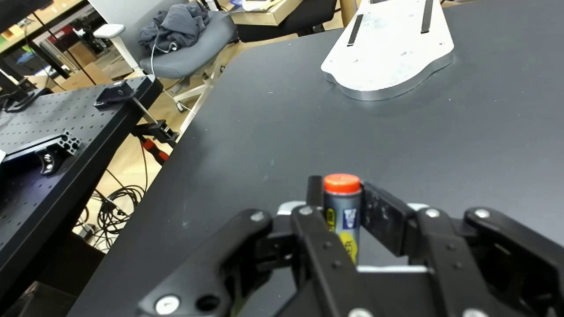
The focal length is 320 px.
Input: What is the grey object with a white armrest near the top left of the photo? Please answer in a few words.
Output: An office chair
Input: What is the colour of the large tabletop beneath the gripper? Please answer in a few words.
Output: Dark grey
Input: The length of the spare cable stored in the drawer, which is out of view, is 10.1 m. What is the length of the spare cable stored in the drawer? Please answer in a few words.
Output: 10.1 m
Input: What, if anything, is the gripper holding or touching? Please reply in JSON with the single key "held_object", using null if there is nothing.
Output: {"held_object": "grey cylindrical object with an orange-red top"}
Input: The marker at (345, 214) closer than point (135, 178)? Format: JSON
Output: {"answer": true}
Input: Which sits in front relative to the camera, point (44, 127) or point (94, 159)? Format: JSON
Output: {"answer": "point (94, 159)"}
